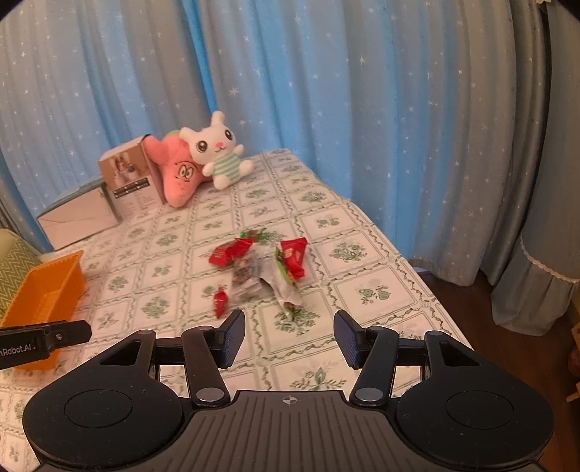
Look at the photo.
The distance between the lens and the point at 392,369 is 7 centimeters.
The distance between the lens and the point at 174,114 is 72 centimeters.
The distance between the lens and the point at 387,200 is 94 centimeters.
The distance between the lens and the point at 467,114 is 74 centimeters.
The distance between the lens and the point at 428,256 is 120 centimeters.
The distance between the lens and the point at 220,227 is 51 centimeters.
